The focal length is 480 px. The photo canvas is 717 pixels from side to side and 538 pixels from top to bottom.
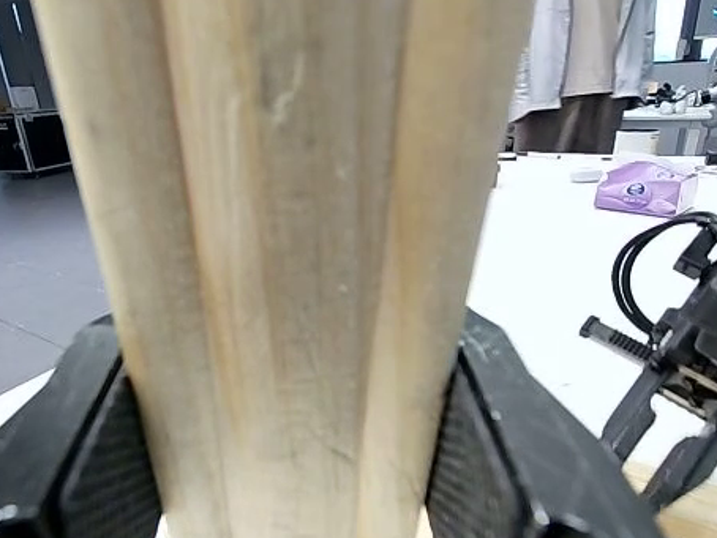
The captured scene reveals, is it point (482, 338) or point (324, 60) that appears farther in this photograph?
point (482, 338)

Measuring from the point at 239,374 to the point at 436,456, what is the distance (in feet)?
0.11

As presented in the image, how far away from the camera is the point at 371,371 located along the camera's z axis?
6.4 centimetres

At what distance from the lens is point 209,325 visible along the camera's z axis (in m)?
0.06

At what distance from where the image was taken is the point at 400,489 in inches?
2.94

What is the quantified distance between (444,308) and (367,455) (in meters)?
0.03

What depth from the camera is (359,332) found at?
0.201ft

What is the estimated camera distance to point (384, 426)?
68 mm

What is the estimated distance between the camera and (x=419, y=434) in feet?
0.23

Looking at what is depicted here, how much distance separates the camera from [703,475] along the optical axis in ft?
0.77

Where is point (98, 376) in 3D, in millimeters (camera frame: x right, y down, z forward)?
(-35, 15, 61)

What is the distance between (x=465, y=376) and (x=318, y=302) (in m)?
0.02

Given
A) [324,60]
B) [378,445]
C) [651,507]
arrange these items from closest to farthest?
[324,60] → [378,445] → [651,507]

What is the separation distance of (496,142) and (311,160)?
22mm

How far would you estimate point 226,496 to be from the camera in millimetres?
71

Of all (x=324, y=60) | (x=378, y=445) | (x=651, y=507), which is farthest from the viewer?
(x=651, y=507)

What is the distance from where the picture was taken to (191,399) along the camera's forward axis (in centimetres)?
6.3

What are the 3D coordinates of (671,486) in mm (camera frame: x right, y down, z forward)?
(141, 99, 232)

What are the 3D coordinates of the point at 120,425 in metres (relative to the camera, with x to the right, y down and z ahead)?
(-0.031, 0.021, 0.060)

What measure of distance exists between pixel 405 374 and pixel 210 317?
0.088 feet

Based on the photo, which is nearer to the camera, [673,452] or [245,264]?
[245,264]
